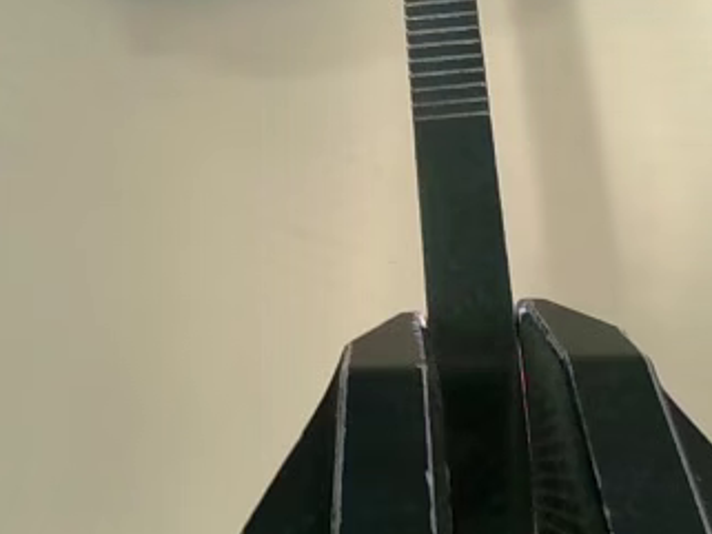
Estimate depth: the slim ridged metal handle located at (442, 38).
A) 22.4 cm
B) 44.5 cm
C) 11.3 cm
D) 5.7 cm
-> C
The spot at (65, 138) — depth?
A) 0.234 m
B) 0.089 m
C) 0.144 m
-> C
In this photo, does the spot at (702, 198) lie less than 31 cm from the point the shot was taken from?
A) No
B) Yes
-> B
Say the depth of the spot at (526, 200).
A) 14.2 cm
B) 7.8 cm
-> A
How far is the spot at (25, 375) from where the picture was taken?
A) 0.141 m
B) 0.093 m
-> A
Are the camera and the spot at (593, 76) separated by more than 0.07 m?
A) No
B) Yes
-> B
